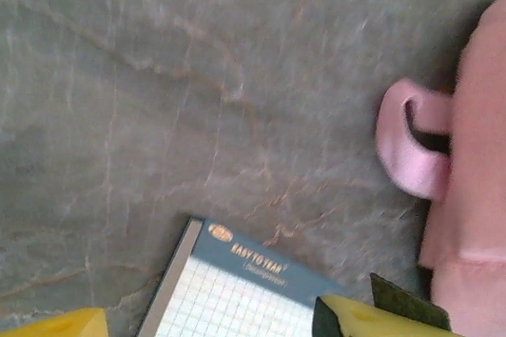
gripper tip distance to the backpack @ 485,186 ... 16.8cm
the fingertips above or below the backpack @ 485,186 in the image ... below
